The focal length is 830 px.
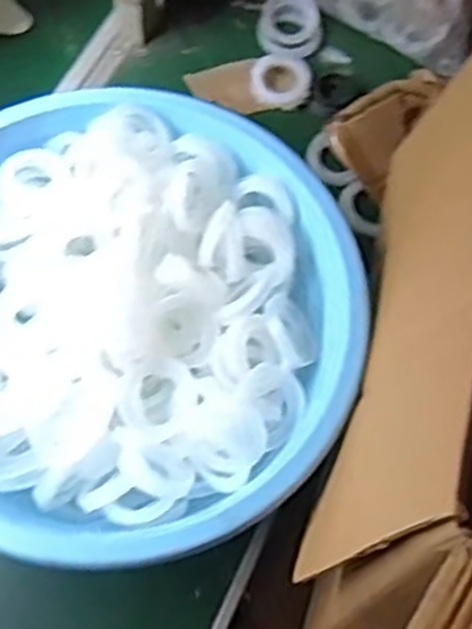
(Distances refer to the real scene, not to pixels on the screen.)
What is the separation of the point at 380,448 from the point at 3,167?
370mm

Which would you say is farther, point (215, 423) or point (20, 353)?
point (20, 353)

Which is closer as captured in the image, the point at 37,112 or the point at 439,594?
the point at 439,594

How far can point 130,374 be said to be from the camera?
619 millimetres

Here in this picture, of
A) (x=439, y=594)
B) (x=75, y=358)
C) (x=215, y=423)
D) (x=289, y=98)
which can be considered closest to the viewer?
(x=439, y=594)

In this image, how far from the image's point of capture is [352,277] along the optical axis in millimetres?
630

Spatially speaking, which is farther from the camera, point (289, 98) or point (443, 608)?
point (289, 98)

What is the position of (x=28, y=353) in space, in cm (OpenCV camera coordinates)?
(-16.5, 3.0, 65.6)

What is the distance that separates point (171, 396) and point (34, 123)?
0.249 meters

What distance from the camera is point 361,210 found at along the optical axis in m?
0.799

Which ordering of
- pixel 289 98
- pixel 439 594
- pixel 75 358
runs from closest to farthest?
pixel 439 594 < pixel 75 358 < pixel 289 98

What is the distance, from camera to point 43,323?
665 millimetres

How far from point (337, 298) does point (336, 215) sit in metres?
0.065

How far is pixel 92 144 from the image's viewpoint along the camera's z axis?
67.6 cm

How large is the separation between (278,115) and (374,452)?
0.442 m

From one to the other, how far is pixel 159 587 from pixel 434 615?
0.297 m

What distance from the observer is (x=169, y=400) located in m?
0.645

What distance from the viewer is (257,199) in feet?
2.242

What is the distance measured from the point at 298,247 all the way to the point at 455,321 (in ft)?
0.550

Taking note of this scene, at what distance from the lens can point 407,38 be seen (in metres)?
0.887

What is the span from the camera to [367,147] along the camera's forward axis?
0.818 meters

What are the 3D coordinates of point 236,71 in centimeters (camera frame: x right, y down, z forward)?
(0.1, -25.4, 85.4)

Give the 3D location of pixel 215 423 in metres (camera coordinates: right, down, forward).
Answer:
(-0.015, 0.076, 0.591)
